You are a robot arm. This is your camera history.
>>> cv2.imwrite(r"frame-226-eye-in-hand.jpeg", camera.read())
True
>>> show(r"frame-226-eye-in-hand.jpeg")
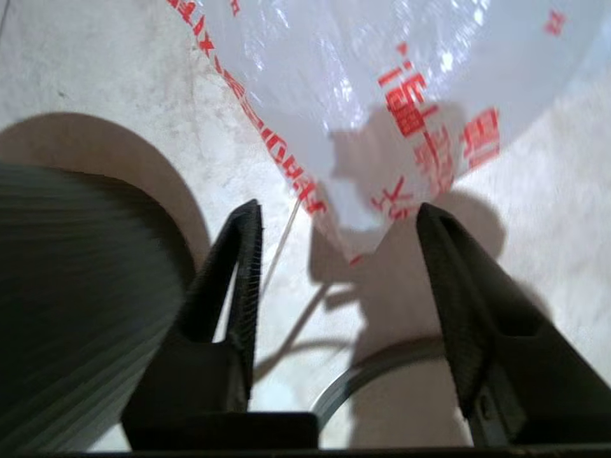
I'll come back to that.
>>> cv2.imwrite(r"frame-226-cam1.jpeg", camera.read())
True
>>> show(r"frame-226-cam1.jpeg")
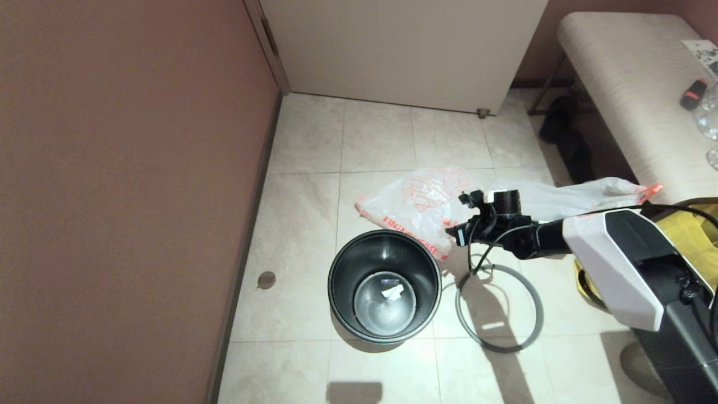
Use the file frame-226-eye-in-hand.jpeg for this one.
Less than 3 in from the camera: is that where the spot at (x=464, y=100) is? no
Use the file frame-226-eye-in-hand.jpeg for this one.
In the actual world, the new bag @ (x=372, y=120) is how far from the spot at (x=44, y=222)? 7 in
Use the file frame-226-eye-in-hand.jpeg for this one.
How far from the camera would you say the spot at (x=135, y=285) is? 10 in
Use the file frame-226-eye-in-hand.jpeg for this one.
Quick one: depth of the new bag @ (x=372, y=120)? 8 in
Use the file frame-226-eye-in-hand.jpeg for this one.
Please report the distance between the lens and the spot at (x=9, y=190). 8 in
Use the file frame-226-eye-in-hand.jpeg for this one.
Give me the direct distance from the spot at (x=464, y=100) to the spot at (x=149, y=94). 10 in
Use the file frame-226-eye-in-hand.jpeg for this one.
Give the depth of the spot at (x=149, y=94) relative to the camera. 13 in
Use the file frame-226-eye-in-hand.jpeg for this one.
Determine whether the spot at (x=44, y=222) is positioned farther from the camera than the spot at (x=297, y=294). no
